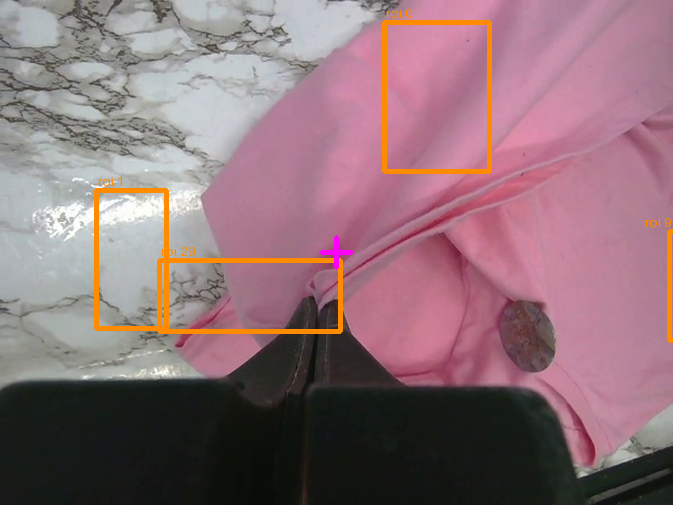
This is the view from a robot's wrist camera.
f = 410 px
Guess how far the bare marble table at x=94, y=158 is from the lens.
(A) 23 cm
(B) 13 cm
(A) 23 cm
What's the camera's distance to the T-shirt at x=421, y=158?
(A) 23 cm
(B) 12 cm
(A) 23 cm
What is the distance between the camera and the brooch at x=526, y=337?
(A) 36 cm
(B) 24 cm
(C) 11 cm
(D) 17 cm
(B) 24 cm
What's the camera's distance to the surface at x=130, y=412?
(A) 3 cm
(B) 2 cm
(A) 3 cm
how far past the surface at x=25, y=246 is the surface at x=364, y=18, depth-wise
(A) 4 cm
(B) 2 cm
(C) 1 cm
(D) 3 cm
(A) 4 cm
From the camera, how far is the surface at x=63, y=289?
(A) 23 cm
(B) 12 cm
(A) 23 cm
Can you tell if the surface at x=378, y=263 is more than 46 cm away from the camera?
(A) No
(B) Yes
(A) No
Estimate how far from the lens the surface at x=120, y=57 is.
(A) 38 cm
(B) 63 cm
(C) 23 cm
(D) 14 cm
(C) 23 cm
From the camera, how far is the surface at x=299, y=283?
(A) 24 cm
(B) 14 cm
(A) 24 cm
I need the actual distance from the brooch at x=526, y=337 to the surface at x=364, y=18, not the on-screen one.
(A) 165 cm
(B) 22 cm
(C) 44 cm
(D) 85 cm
(B) 22 cm
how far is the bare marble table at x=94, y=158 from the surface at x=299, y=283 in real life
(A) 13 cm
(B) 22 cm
(A) 13 cm
